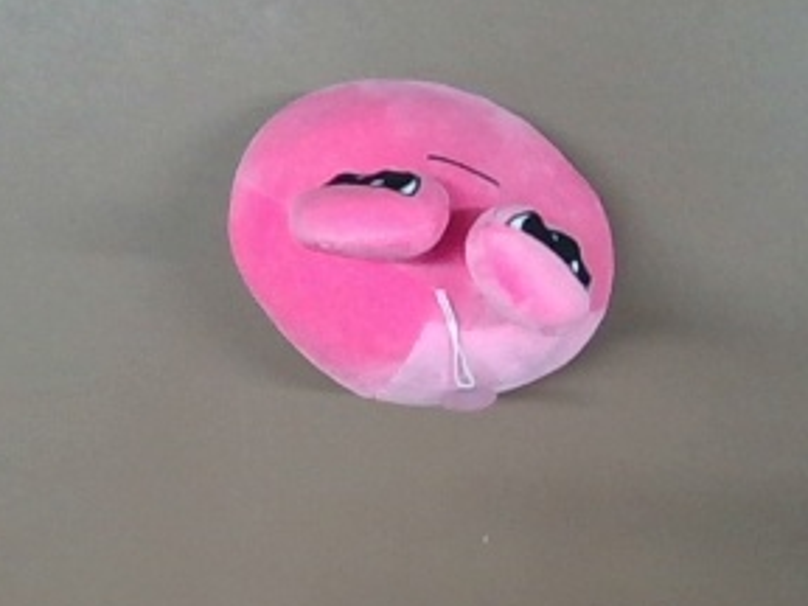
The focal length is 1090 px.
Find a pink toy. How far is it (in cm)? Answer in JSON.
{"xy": [425, 245], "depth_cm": 41.4}
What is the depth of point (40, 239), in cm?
59.9
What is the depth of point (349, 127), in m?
0.475
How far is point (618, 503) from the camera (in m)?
0.616
